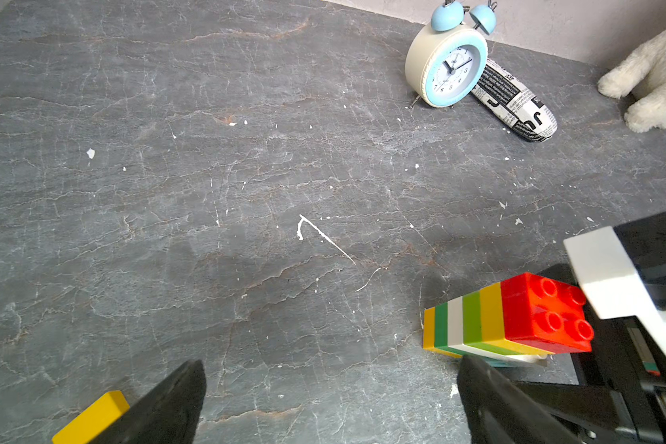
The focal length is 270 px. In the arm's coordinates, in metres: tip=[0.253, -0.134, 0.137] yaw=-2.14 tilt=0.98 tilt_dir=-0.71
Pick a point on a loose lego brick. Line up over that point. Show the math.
Loose lego brick: at (90, 423)
Going straight down, the gripper lands at: (299, 380)
Gap right in the picture ≈ -0.125 m
Gap up in the picture ≈ -0.022 m
Picture right, in the arm's axes = (cos(yaw), sin(yaw)) = (cos(-2.14), sin(-2.14)) = (-0.539, -0.842)
Picture up, in the arm's axes = (-sin(yaw), cos(yaw)) = (0.842, -0.539)
Move = gap right * picture right + gap up * picture up = -0.125 * (-0.539, -0.842) + (-0.022) * (0.842, -0.539) = (0.049, 0.117) m
Goal = tip + move = (0.253, -0.134) + (0.049, 0.117) = (0.302, -0.017) m
Length of the move = sqrt(0.049^2 + 0.117^2) = 0.127 m
Lined up to begin with (within 0.02 m)? 0.127 >= 0.02, so no
